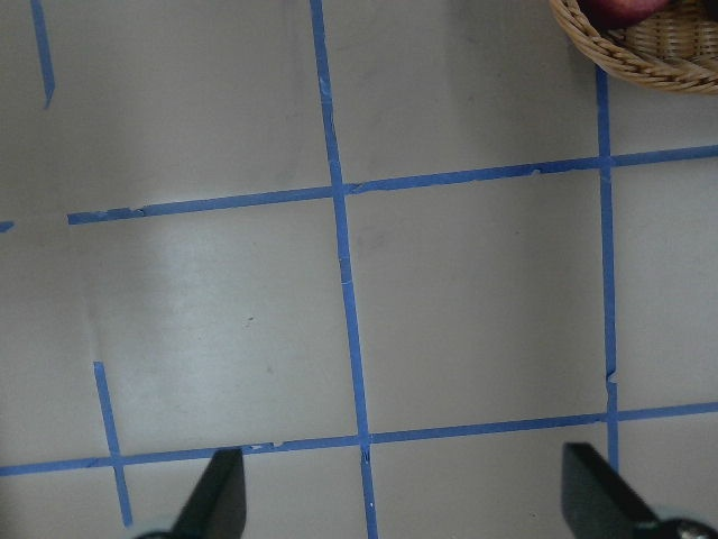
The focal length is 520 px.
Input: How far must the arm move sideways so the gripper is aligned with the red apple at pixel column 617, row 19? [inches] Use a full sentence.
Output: The side-to-side move that centers the gripper on the red apple at pixel column 617, row 19 is 7.0 in to the right.
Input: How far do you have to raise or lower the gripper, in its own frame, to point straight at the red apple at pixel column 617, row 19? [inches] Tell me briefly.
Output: Go 8.7 in up.
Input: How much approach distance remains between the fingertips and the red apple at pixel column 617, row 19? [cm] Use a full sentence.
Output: The forward offset of the red apple at pixel column 617, row 19 from the gripper's fingertips along the tool axis is 25.3 cm.
